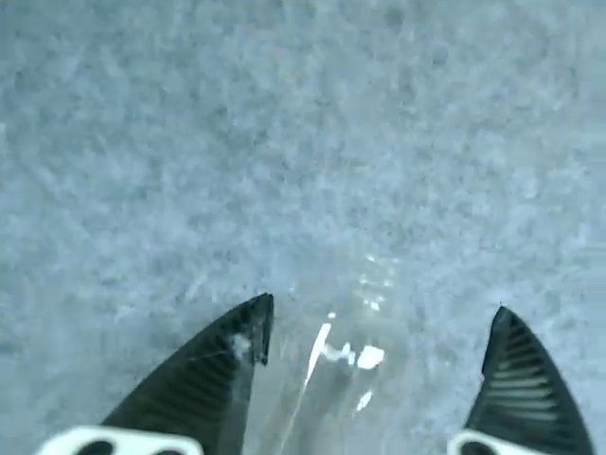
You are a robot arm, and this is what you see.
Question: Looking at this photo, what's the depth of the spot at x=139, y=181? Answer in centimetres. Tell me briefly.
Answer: The depth is 12.7 cm.

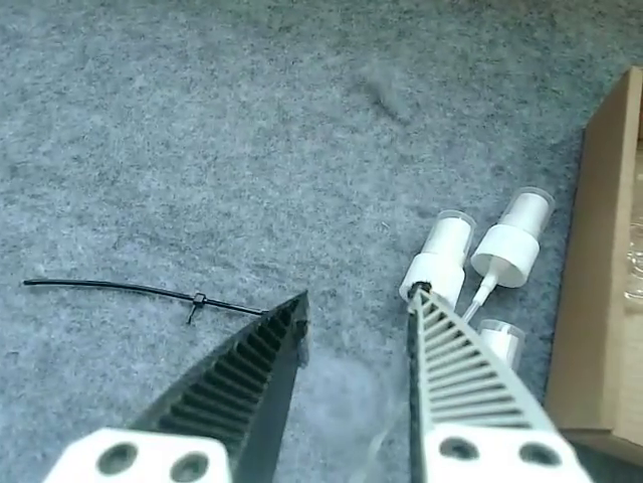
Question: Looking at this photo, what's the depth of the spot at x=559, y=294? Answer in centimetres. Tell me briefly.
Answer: The depth is 19.6 cm.

